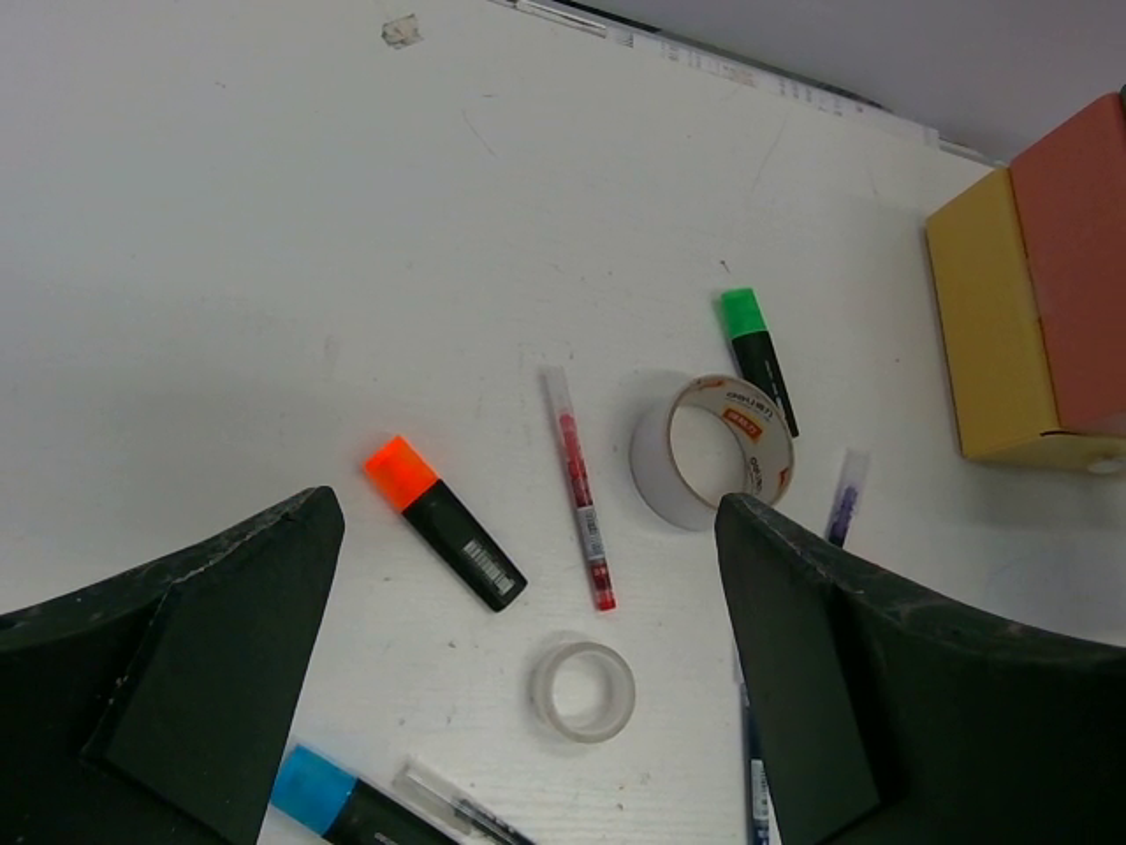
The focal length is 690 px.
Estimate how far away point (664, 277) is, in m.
0.462
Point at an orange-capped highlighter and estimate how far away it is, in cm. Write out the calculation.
Location: (412, 488)
Opposite edges: (379, 452), (515, 597)
Apparent size = √((515 − 379)² + (597 − 452)²) = 199 px
True size ≈ 10.3 cm
Depth = focal length × true size / apparent size = 690 × 10.3 / 199 = 35.7 cm
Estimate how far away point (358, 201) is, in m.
0.410
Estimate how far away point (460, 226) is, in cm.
42.6
